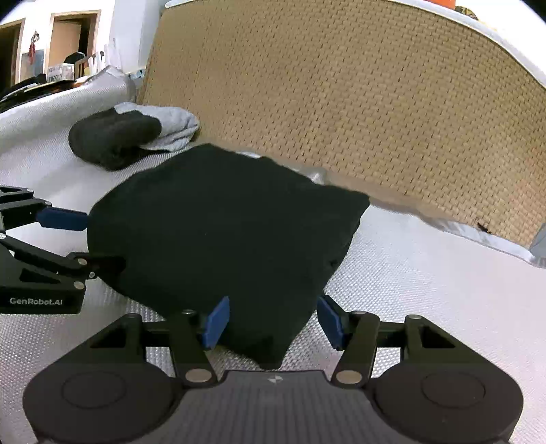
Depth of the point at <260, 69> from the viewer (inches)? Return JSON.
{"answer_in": 16.3}
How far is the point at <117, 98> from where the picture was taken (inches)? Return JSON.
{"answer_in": 18.1}
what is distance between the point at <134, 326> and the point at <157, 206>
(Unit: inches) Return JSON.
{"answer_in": 5.7}
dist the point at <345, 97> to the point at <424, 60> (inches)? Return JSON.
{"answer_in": 6.6}
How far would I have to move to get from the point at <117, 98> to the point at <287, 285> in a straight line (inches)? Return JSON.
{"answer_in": 24.5}
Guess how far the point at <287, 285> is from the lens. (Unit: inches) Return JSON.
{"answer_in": 7.0}
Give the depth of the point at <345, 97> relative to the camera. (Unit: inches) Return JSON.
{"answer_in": 14.7}
